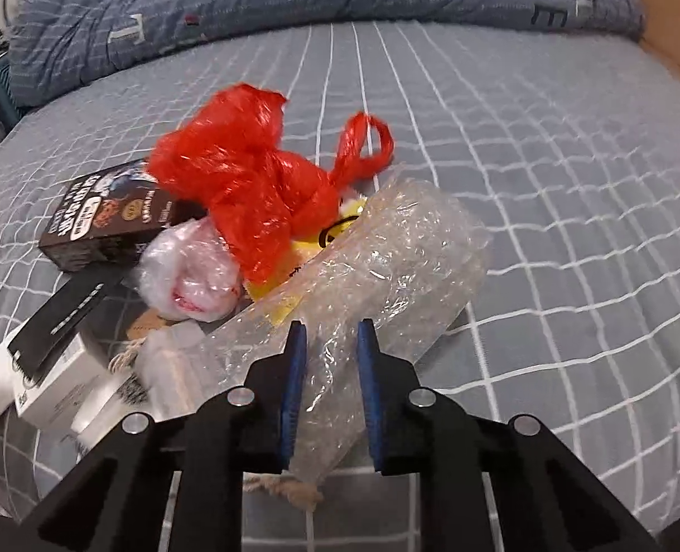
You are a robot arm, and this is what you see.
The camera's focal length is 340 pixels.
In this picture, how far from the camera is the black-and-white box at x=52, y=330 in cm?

Relative to the camera, the black-and-white box at x=52, y=330 sits at a depth of 16.2cm.

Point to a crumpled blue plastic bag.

I can't find the crumpled blue plastic bag in this picture.

